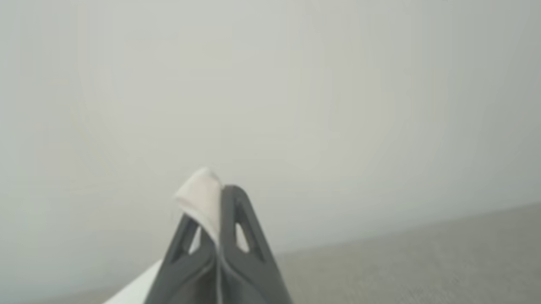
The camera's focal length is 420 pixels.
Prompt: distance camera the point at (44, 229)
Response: 57.5 cm

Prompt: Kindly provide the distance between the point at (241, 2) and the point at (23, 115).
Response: 31.8 cm

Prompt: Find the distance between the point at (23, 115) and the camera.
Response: 52.7 cm

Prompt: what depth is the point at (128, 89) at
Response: 52.8 cm

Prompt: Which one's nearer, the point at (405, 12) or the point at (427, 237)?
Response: the point at (427, 237)

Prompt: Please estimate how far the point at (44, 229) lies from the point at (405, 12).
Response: 56.5 cm

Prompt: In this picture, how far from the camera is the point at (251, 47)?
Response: 52.3 cm

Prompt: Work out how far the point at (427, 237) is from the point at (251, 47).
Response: 30.1 cm

